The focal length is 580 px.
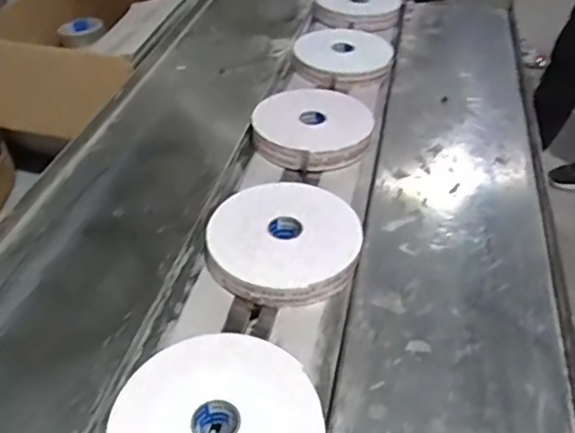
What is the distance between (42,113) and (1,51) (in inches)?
4.33

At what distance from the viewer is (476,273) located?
0.643 metres

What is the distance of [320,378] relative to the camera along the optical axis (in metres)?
0.554

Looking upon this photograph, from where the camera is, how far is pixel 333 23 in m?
1.161

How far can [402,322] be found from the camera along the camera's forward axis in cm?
58.2

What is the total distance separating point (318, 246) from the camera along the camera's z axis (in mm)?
655

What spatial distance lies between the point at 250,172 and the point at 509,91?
0.419 metres

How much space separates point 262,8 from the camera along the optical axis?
3.701 feet

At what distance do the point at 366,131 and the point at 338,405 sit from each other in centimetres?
42.3

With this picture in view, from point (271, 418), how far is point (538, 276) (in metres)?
0.340

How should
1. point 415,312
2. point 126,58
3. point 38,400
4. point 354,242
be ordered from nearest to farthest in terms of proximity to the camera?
point 38,400 < point 415,312 < point 354,242 < point 126,58

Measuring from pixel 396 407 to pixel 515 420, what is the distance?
0.339 ft

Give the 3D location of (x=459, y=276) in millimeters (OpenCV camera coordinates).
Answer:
(191, 66, 642)

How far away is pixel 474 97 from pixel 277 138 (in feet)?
1.127

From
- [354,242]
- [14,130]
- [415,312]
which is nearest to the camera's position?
[415,312]

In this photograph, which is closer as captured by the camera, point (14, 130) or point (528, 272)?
point (528, 272)

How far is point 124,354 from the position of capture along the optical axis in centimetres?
55.4

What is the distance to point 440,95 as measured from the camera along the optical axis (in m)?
0.941

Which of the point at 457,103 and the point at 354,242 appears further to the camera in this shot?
the point at 457,103

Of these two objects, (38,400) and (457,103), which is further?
(457,103)

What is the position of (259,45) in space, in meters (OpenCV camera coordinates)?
(-0.048, -0.294, 1.003)

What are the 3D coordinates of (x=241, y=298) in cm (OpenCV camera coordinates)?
(-5.0, 9.0, 63.7)

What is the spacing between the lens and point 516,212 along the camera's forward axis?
0.712 meters
